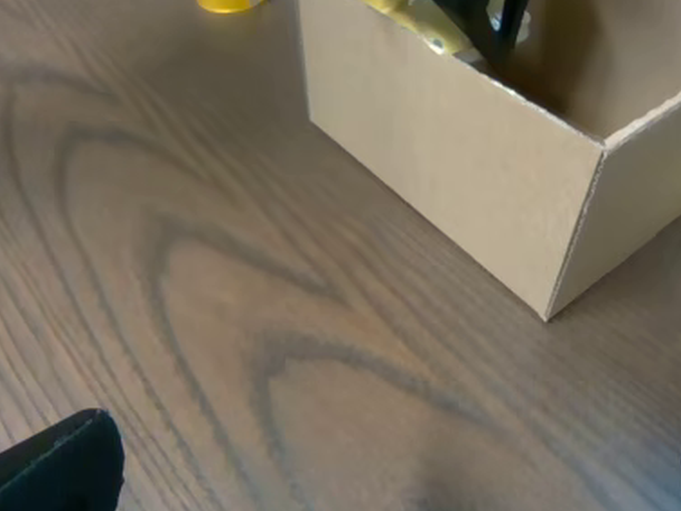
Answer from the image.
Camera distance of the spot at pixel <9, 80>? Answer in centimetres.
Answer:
The spot at pixel <9, 80> sits about 41.4 centimetres away.
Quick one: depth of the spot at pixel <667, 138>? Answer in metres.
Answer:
0.212 metres from the camera.
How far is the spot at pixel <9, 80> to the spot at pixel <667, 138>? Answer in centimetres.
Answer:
About 40.8 centimetres apart.
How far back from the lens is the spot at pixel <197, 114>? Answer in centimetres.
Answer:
The spot at pixel <197, 114> sits about 37.6 centimetres away.
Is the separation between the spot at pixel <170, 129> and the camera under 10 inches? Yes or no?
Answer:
no
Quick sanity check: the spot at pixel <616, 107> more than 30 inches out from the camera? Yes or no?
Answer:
no
